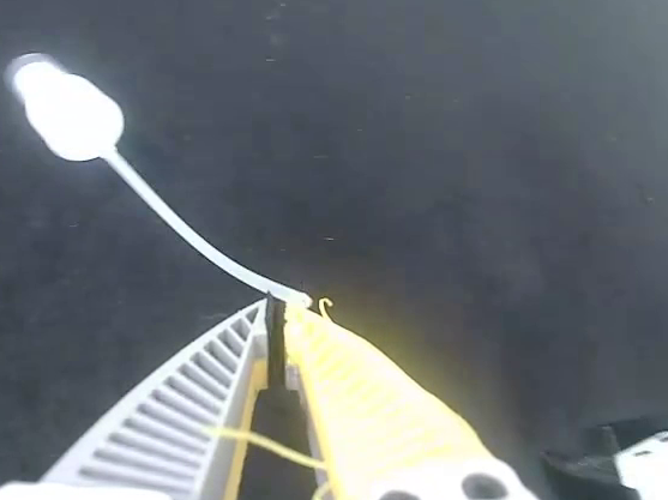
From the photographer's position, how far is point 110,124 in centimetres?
21.9

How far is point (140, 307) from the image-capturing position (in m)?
0.198

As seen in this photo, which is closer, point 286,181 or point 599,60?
point 286,181

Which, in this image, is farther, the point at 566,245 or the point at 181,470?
the point at 566,245

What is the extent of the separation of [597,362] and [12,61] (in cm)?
28.3

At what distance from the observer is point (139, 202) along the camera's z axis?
21.1cm

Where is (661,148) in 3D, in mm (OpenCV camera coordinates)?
(194, -60, 324)

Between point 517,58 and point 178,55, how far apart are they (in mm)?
190

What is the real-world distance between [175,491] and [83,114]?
0.591 feet

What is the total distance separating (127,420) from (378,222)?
0.548 ft

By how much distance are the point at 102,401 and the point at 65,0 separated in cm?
17.0

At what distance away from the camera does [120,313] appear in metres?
0.195

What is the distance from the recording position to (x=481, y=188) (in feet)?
0.882

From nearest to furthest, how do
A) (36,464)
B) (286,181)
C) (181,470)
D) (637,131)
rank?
(181,470) < (36,464) < (286,181) < (637,131)

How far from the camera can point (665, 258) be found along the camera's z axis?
294 millimetres

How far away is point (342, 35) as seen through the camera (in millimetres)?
275

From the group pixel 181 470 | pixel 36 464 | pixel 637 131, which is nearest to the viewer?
pixel 181 470

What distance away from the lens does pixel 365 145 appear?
25.6 cm

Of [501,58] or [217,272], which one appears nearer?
[217,272]

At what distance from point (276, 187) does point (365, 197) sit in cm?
4.1

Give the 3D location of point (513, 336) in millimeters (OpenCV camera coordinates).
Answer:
(80, 38, 245)

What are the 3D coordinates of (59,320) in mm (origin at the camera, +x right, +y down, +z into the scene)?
(-94, 24, 188)

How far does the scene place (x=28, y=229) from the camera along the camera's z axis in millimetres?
195
